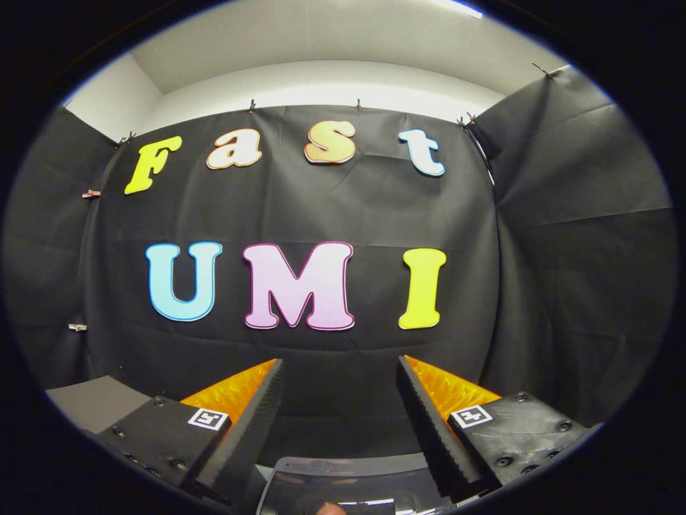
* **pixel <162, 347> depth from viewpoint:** 54cm
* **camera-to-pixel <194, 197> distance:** 59cm
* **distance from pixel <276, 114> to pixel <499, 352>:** 122cm
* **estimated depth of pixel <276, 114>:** 64cm
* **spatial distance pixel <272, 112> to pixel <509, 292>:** 106cm
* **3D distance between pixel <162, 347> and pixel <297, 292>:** 52cm
